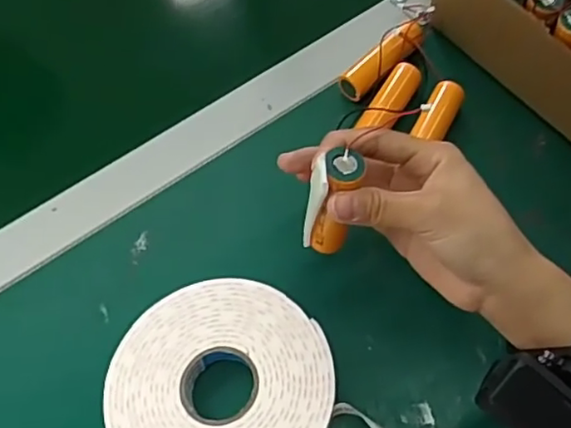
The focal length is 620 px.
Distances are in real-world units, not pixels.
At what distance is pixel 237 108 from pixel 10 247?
0.579 ft

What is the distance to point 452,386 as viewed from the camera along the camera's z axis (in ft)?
1.123

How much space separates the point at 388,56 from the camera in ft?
1.411

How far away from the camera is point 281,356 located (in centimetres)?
34.5

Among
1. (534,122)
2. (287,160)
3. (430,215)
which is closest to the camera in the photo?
(430,215)

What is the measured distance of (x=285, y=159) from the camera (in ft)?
1.115

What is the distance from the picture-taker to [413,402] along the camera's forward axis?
1.124ft

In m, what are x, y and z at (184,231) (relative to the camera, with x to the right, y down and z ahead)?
(-0.064, 0.012, 0.410)

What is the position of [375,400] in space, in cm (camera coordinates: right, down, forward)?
(5.2, 10.7, 34.6)

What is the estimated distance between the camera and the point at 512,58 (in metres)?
0.409

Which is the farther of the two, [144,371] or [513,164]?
[513,164]

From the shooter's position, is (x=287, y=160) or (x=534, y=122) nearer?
(x=287, y=160)

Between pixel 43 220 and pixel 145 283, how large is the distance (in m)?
0.085

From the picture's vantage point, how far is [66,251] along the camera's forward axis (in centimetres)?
41.2

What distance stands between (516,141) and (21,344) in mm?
348

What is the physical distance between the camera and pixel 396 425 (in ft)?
1.110

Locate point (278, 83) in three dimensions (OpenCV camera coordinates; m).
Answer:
(-0.004, -0.095, 0.462)

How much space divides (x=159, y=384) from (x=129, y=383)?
0.054ft

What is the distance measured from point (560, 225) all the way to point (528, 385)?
0.188 metres

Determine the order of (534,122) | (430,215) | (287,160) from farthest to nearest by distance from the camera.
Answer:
(534,122) > (287,160) > (430,215)

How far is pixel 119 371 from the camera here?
1.151ft

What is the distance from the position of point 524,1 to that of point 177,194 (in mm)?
254
